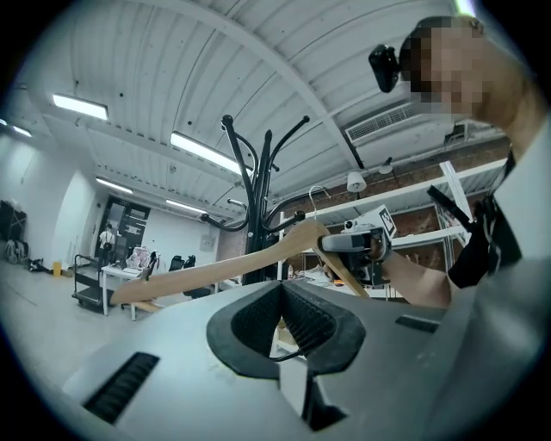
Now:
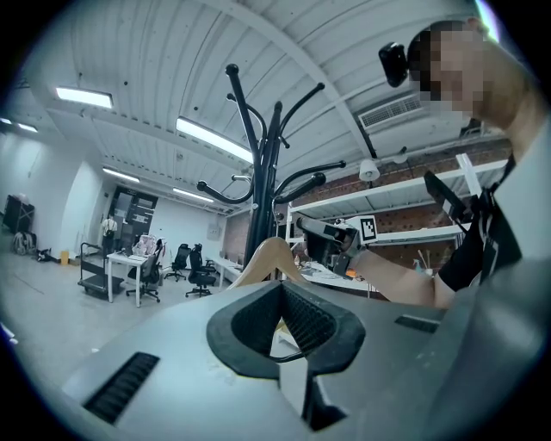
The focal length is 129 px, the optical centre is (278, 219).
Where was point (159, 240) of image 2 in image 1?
[153, 253]
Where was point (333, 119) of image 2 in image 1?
[321, 133]
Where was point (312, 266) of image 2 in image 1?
[306, 275]
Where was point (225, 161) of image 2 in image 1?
[218, 174]
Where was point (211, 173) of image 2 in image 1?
[204, 185]
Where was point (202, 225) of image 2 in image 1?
[195, 236]
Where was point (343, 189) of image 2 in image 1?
[332, 200]
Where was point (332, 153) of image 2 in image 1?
[320, 166]
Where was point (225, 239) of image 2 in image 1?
[219, 250]
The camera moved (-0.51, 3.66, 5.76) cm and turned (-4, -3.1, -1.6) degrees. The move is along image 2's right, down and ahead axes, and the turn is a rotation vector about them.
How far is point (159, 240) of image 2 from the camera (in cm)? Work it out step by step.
Match in image 1: (153, 253)
Lens distortion: too large to triangulate
Depth ≈ 187.6 cm
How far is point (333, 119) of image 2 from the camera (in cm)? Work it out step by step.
Match in image 1: (321, 133)
Lens distortion: too large to triangulate
Depth ≈ 135.0 cm
